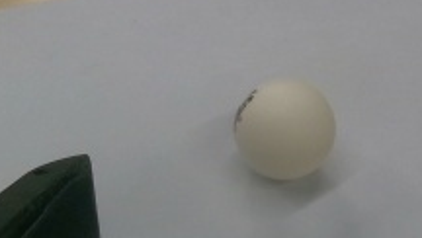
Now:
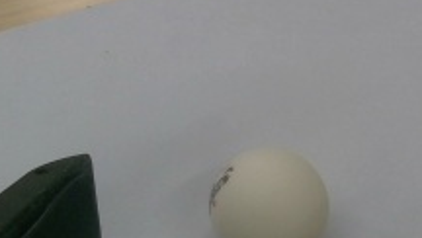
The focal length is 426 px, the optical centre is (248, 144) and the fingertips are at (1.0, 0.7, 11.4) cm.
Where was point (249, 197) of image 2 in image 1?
[272, 113]
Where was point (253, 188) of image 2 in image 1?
[275, 107]
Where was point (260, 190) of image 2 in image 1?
[282, 109]
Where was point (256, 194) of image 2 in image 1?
[278, 112]
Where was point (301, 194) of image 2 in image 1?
[315, 117]
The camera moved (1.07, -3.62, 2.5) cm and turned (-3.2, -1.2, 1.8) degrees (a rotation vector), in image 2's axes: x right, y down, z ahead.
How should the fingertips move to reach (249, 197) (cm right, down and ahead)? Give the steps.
Match in image 1: (272, 113)
Lens distortion: small
Without the rotation = (272, 113) rotated by (3.2, 1.2, -1.8) degrees = (280, 88)
Disparity in y = 88 - 197 = -109 px
Pixels from centre = 88 - 144 = -56 px
Depth = (focal length · move down - pixels from centre · move ahead) / disparity = (426 · (-3.62) - (-56) · 2.5) / (-109) = (-1542.12 - (-140)) / (-109) = -1402.12 / (-109) = 12.9 cm
Right of the camera = (x - centre x) · depth / focal length = (249 - 248) · 12.9 / 426 = 0.0 cm
Down from the camera = (y - centre y) · depth / focal length = (197 - 144) · 12.9 / 426 = 1.6 cm
Offset = (right, down, depth) - fingertips = (0.0, 1.6, 12.9) - (1.0, 0.7, 11.4) = (-1.0, 0.9, 1.5) cm
Between the fingers? maybe
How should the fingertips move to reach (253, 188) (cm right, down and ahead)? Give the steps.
Match in image 1: (275, 107)
Lens distortion: small
Without the rotation = (275, 107) rotated by (3.2, 1.2, -1.8) degrees = (283, 82)
Disparity in y = 82 - 188 = -106 px
Pixels from centre = 82 - 144 = -62 px
Depth = (focal length · move down - pixels from centre · move ahead) / disparity = (426 · (-3.62) - (-62) · 2.5) / (-106) = (-1542.12 - (-155)) / (-106) = -1387.12 / (-106) = 13.1 cm
Right of the camera = (x - centre x) · depth / focal length = (253 - 248) · 13.1 / 426 = 0.2 cm
Down from the camera = (y - centre y) · depth / focal length = (188 - 144) · 13.1 / 426 = 1.4 cm
Offset = (right, down, depth) - fingertips = (0.2, 1.4, 13.1) - (1.0, 0.7, 11.4) = (-0.8, 0.7, 1.7) cm
Between the fingers? maybe
